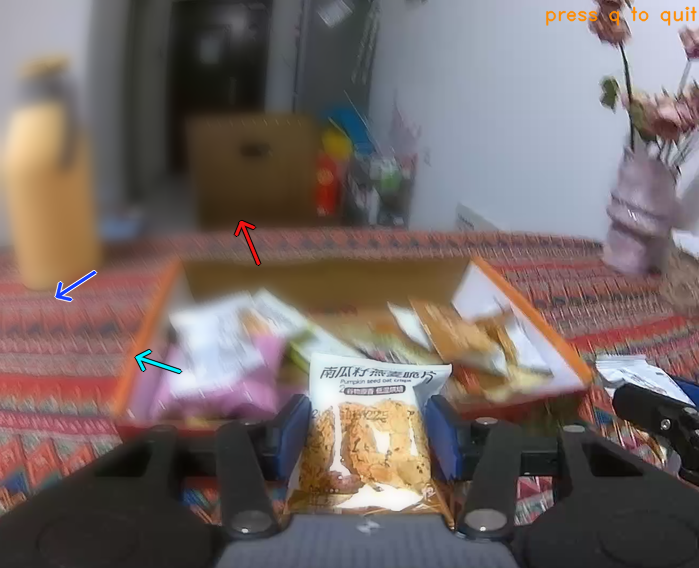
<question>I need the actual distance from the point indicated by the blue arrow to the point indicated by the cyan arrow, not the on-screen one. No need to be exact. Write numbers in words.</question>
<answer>thirty-one centimetres</answer>
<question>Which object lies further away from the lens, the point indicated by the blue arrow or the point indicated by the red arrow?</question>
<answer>the point indicated by the red arrow</answer>
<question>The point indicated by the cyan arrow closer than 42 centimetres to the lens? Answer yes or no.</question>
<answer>yes</answer>
